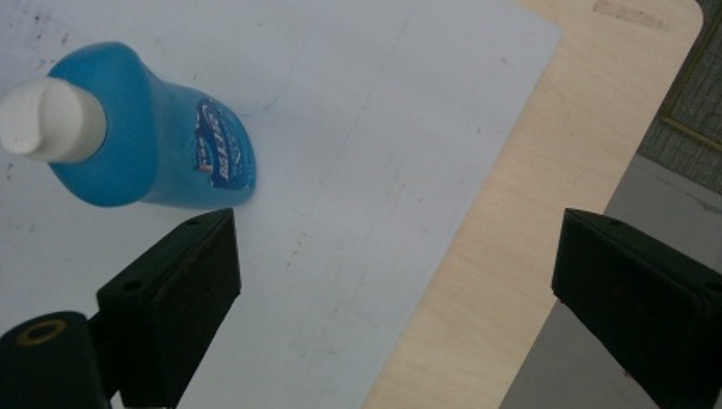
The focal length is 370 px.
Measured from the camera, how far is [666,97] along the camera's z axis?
37.90 inches

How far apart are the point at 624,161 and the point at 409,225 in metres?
0.207

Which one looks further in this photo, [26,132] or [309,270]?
[309,270]

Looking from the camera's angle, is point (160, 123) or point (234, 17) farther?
point (234, 17)

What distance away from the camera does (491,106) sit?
1.066 ft

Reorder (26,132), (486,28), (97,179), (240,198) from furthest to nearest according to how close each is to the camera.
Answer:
(486,28)
(240,198)
(97,179)
(26,132)

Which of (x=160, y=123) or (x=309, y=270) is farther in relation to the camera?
(x=309, y=270)

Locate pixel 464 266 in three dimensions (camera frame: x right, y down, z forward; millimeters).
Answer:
(95, 57, 338)

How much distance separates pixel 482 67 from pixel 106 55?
27.8 cm

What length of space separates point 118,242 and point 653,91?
506 millimetres

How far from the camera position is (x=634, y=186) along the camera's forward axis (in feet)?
3.183

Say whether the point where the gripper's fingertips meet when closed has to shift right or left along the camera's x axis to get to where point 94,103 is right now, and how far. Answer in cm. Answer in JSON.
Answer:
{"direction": "left", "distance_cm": 12.0}

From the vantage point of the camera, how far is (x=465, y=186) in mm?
325

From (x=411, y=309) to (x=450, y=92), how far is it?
0.194 m

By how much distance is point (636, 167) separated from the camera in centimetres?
96.8

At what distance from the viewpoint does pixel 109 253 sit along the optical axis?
0.334 m

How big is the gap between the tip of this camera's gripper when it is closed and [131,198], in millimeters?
137

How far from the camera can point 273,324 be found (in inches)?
12.98

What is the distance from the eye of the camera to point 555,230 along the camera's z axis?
33.8 cm

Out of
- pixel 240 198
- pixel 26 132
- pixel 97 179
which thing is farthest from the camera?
pixel 240 198

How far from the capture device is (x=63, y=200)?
335 millimetres

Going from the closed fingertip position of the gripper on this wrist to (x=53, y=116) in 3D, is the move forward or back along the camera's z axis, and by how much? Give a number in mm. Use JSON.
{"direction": "forward", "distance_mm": 25}

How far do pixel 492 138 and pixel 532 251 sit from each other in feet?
0.358

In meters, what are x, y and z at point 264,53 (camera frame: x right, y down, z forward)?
(-0.085, -0.134, 0.330)

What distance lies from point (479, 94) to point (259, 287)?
10.18 inches

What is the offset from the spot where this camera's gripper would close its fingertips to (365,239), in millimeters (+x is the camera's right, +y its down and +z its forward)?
(-5, 25, 215)

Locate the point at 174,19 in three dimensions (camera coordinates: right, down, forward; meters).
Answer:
(-0.168, -0.166, 0.332)
